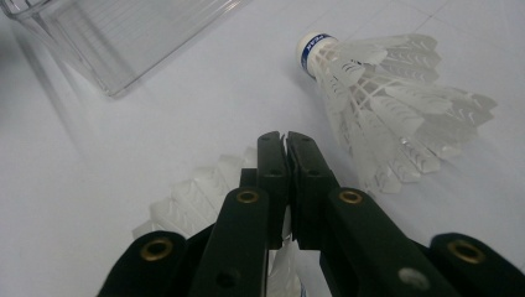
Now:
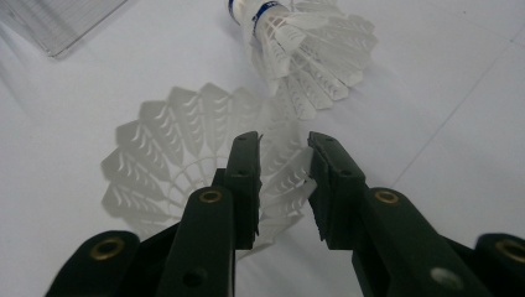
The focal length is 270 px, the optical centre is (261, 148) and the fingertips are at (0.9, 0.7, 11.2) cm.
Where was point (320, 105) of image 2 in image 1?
[405, 177]
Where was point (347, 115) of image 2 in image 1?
[437, 191]
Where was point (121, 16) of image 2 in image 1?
[182, 56]
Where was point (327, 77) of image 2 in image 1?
[414, 144]
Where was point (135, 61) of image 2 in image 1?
[194, 106]
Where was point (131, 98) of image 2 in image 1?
[189, 148]
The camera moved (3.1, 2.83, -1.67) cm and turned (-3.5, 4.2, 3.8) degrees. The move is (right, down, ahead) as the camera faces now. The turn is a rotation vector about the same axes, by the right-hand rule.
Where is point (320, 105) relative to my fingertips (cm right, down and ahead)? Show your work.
Match in image 1: (405, 177)
Lens distortion: small
Corrected for the turn = (405, 177) rotated by (3.5, -4.2, -3.8) degrees = (381, 151)
Shift in x = 381 - 320 = 61 px
Pixels from centre = 381 - 261 = 120 px
Depth = (focal length × move right - pixels from centre × move ahead) / shift = (270 × 3.1 - 120 × (-1.67)) / 61 = (837 - (-200.4)) / 61 = 1037.4 / 61 = 17.0 cm
Right of the camera = (x - centre x) × depth / focal length = (320 - 261) × 17.0 / 270 = 3.7 cm
Down from the camera = (y - centre y) × depth / focal length = (105 - 148) × 17.0 / 270 = -2.7 cm
Offset = (right, down, depth) - fingertips = (3.7, -2.7, 17.0) - (0.9, 0.7, 11.2) = (2.8, -3.4, 5.8) cm
Would the fingertips close on that exact spot? no
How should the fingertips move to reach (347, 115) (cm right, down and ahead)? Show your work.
Match in image 1: (437, 191)
Lens distortion: small
Corrected for the turn = (437, 191) rotated by (3.5, -4.2, -3.8) degrees = (411, 162)
Shift in x = 411 - 347 = 64 px
Pixels from centre = 411 - 261 = 150 px
Depth = (focal length × move right - pixels from centre × move ahead) / shift = (270 × 3.1 - 150 × (-1.67)) / 64 = (837 - (-250.5)) / 64 = 1087.5 / 64 = 17.0 cm
Right of the camera = (x - centre x) × depth / focal length = (347 - 261) × 17.0 / 270 = 5.4 cm
Down from the camera = (y - centre y) × depth / focal length = (115 - 148) × 17.0 / 270 = -2.1 cm
Offset = (right, down, depth) - fingertips = (5.4, -2.1, 17.0) - (0.9, 0.7, 11.2) = (4.5, -2.8, 5.8) cm
Would the fingertips close on that exact spot? no
